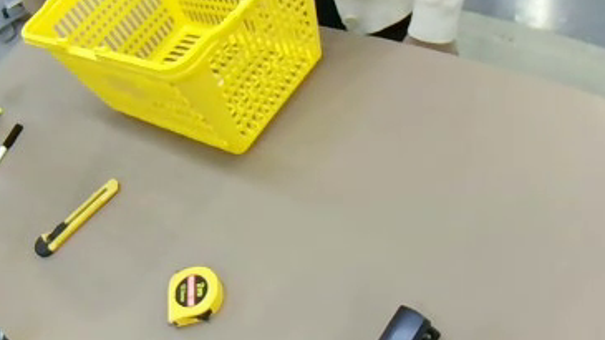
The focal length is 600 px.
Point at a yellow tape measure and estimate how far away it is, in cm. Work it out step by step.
Location: (194, 287)
Edge pixels: (195, 267), (195, 322)
Apparent span = 322 - 267 = 55 px
Real span ≈ 6.0 cm
Depth = focal length * real span / apparent span = 600 * 6.0 / 55 = 65.5 cm
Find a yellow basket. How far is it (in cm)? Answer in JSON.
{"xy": [194, 50], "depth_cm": 56.3}
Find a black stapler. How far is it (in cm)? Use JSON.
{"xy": [408, 337], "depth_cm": 48.9}
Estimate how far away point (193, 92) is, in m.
0.611
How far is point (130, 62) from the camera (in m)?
0.600
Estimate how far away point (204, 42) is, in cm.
56.3
